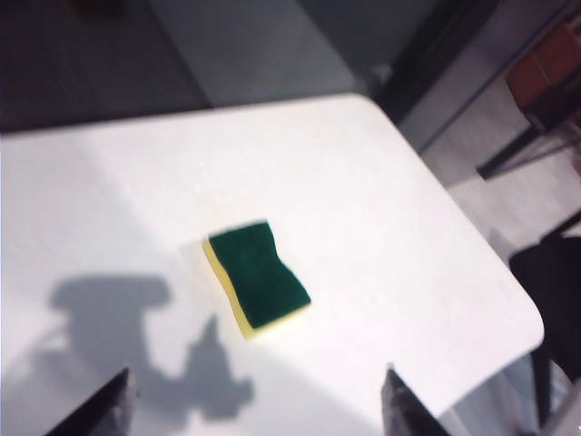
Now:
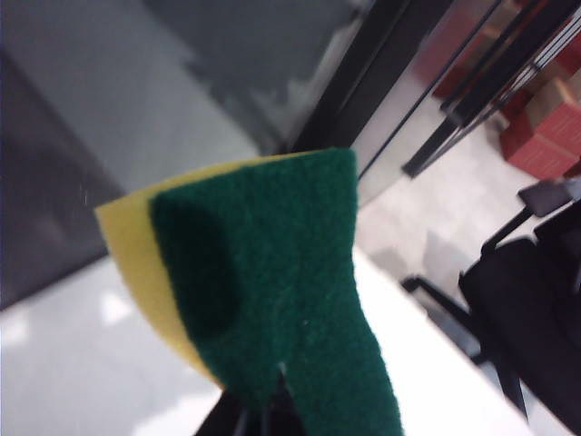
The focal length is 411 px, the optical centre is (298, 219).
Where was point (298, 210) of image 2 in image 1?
moved
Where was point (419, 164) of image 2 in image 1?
[494, 167]
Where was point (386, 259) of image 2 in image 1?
hidden
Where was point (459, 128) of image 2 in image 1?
[542, 138]
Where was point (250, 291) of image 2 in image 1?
moved
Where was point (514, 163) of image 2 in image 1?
out of view
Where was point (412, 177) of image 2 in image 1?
[485, 178]
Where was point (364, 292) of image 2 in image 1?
[419, 185]
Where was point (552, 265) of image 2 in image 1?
out of view
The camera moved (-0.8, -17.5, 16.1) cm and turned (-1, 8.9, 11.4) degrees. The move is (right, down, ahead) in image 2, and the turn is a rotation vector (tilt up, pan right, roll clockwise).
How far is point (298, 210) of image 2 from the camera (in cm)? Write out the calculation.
Match in image 1: it moved, so can't triangulate
Depth ≈ 11.5 cm
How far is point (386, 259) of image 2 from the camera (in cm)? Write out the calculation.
Match in image 1: hidden, so can't triangulate
Depth ≈ 151.5 cm
